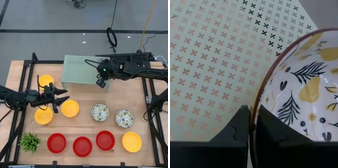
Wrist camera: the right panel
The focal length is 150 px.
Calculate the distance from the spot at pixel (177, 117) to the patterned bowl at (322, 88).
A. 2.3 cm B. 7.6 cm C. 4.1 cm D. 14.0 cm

D.

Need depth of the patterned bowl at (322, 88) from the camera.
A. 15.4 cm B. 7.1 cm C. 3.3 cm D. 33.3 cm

A.

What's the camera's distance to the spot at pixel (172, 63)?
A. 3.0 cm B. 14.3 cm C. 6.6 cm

B.

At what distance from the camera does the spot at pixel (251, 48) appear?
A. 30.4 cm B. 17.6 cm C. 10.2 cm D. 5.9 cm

B.

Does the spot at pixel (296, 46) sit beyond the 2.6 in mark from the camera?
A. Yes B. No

A.

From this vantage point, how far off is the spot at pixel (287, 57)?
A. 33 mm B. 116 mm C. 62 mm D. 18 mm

B.

